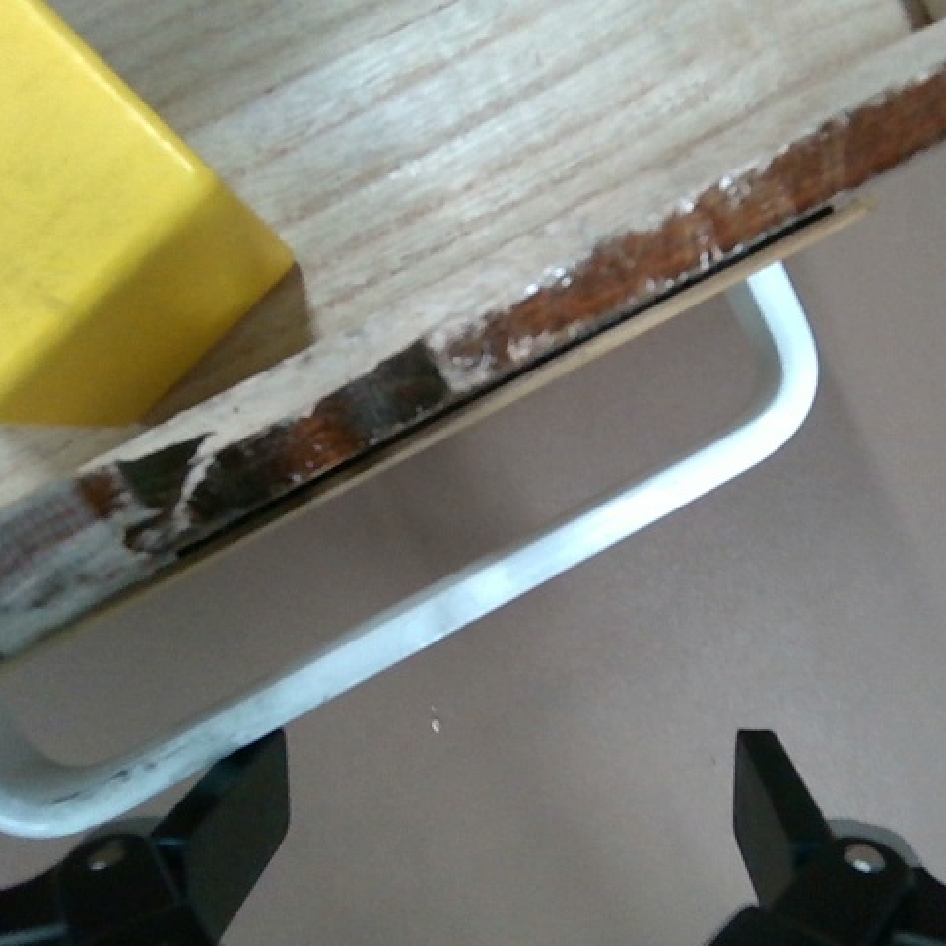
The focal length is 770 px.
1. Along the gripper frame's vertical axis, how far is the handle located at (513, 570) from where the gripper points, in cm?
up 5.0
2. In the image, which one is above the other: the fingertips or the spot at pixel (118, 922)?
the fingertips
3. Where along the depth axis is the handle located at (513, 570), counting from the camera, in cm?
13.2
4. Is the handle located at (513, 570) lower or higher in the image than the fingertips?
higher
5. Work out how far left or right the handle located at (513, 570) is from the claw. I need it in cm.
right 0.3
